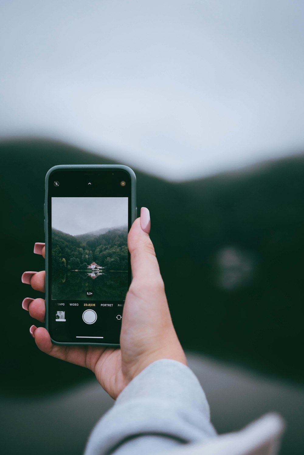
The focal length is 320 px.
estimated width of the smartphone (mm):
69
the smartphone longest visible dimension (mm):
148
